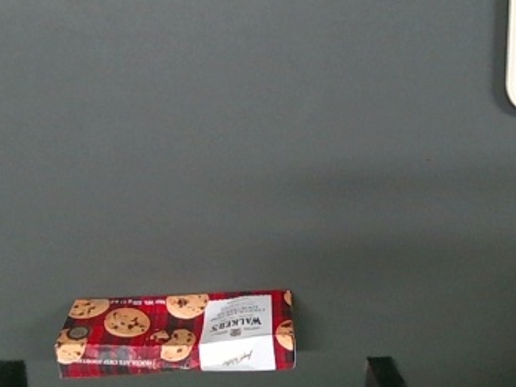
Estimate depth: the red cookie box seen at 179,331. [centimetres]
58.9
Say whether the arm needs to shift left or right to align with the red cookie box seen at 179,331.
left
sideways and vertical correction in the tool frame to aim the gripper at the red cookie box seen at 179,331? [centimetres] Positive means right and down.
(-4.3, 17.5)
